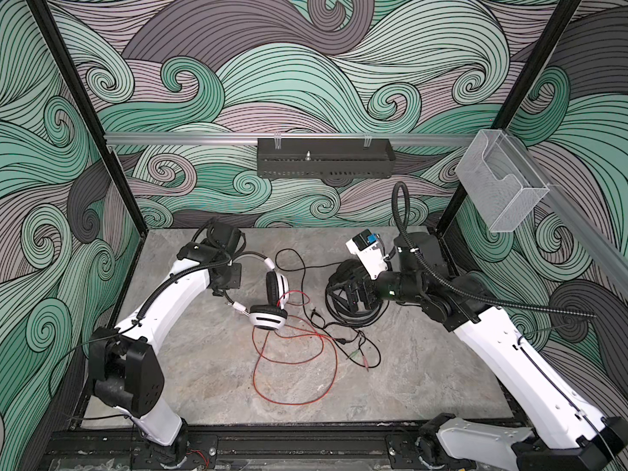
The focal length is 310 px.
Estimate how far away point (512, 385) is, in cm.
43.4
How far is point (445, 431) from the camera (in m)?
0.626
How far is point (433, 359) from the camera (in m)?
0.911
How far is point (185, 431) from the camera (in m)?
0.672
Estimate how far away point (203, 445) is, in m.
0.749
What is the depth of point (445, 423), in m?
0.652
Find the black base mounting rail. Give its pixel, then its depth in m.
(213, 447), 0.750 m
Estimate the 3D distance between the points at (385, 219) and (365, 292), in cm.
75.5
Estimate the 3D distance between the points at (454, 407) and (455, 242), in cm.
63.2
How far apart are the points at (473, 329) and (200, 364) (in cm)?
70.1
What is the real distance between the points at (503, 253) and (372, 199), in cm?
45.5
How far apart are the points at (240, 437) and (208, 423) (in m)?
0.089
